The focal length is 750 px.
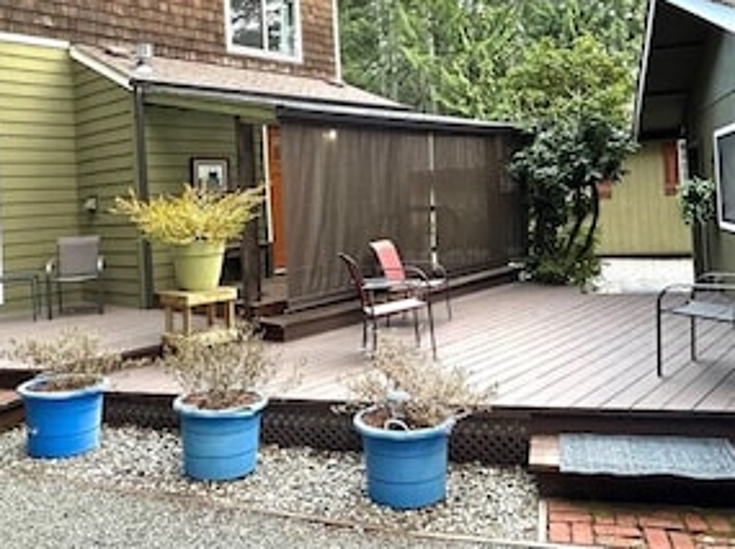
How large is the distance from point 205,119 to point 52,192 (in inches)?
73.6

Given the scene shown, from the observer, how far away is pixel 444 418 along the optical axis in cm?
354

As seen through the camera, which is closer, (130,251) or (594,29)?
(130,251)

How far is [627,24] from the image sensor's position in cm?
1717

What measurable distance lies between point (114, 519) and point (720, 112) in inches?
259

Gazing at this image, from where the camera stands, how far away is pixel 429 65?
56.1ft

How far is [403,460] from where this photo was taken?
11.4 feet

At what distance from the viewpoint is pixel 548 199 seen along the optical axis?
397 inches

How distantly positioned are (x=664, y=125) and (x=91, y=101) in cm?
759

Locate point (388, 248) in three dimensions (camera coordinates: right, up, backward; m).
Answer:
(0.18, 0.26, -6.60)

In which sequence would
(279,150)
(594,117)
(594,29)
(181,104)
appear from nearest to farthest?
(279,150) < (181,104) < (594,117) < (594,29)

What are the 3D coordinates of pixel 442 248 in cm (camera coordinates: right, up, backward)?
(85, 34, -861)

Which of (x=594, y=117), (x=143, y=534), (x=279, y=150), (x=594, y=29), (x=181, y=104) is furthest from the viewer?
(x=594, y=29)

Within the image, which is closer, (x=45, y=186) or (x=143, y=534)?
(x=143, y=534)

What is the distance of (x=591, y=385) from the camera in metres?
4.43

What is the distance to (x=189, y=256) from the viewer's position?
5.86m

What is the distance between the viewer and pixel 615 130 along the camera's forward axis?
971 centimetres

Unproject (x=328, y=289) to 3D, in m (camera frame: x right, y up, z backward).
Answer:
(-0.36, -0.11, -6.93)

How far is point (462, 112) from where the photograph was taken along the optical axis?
55.4 ft

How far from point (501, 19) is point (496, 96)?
259 cm

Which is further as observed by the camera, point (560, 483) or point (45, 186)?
point (45, 186)

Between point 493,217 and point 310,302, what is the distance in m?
3.81

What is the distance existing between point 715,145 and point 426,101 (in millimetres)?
11017
